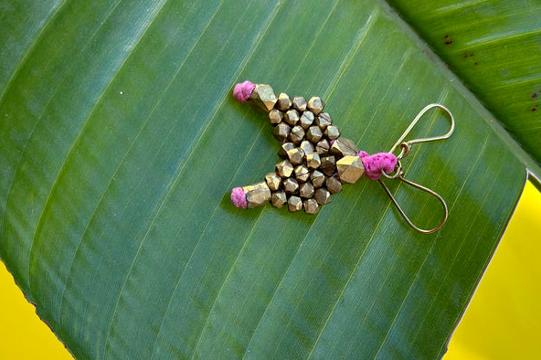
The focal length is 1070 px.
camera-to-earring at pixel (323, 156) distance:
25 centimetres.
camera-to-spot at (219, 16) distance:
24 centimetres.
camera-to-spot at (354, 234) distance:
25 centimetres.
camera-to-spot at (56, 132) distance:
24 centimetres.
